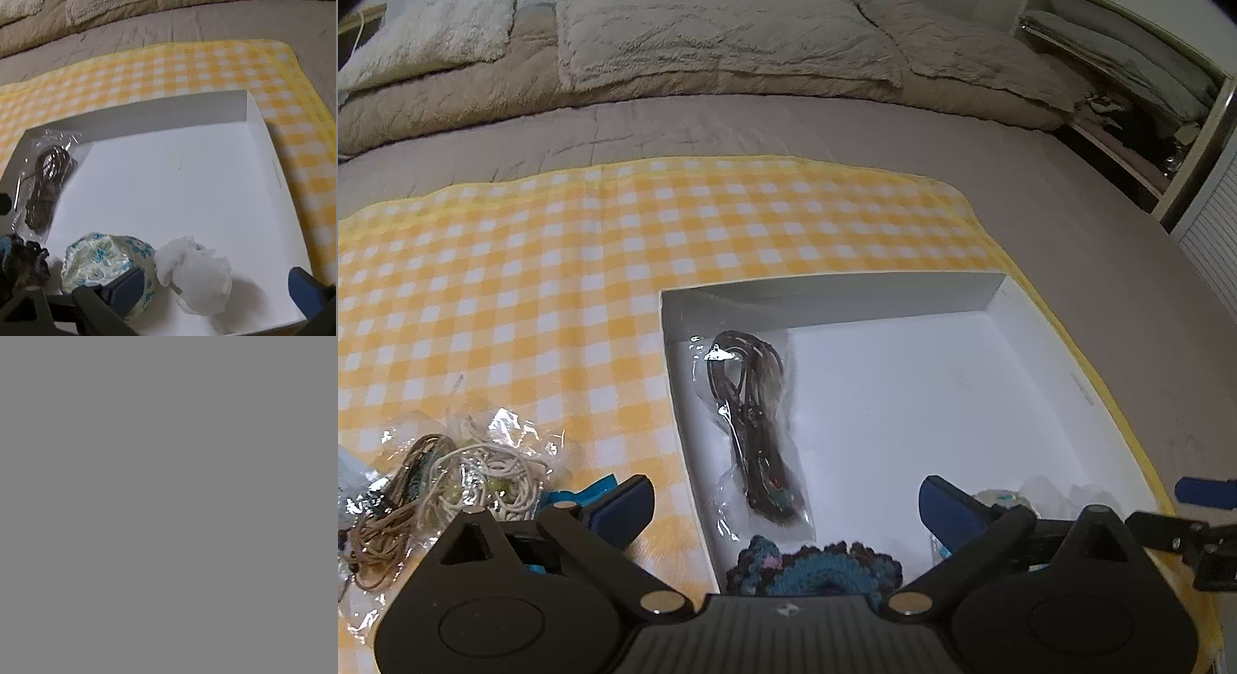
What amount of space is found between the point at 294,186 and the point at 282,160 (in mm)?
39

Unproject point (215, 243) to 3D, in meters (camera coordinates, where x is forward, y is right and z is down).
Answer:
(0.244, 0.044, 0.070)

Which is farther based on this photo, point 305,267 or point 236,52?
point 236,52

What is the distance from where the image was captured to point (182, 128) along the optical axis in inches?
13.97

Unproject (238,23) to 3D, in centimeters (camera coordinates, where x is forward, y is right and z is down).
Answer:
(58.8, 15.4, -35.7)

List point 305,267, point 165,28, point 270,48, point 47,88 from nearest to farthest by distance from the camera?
point 305,267 → point 270,48 → point 47,88 → point 165,28

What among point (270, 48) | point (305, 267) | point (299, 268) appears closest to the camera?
point (299, 268)

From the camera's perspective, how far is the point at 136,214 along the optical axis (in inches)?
11.12

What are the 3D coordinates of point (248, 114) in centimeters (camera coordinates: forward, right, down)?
(32.5, 9.8, -6.8)

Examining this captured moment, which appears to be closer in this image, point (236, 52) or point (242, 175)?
point (242, 175)

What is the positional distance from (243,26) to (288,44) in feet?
0.447

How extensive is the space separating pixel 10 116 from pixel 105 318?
0.560 m

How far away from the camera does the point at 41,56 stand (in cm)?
69.7

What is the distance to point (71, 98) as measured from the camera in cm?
48.0

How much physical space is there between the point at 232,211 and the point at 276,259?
0.065 m

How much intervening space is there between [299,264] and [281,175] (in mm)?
79

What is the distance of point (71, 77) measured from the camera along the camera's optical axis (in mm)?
532

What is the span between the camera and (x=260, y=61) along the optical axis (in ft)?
1.473

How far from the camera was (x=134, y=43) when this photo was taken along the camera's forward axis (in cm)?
58.9

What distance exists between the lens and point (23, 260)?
8.90 inches

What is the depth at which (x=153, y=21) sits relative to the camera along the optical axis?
0.685 metres

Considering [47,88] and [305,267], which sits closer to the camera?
[305,267]

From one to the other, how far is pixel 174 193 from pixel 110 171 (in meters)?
0.089
